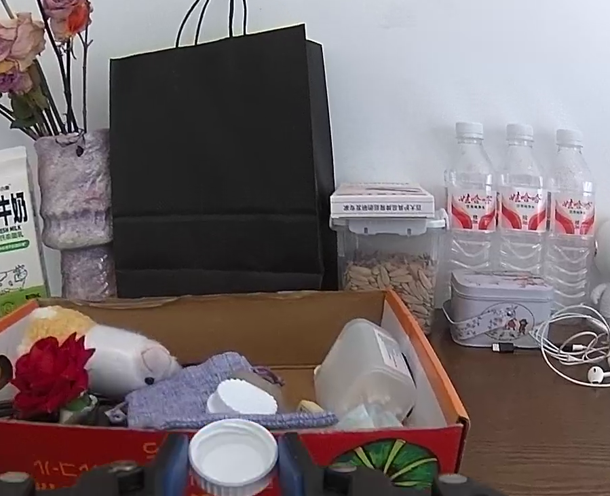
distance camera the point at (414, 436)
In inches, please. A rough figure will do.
8 inches

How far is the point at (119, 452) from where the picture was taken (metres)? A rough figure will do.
0.21 metres

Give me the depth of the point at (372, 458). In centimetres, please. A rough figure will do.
21 centimetres

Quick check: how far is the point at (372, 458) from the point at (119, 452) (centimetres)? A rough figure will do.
12 centimetres

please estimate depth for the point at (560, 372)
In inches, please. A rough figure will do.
16 inches

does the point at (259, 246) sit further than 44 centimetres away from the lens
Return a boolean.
true

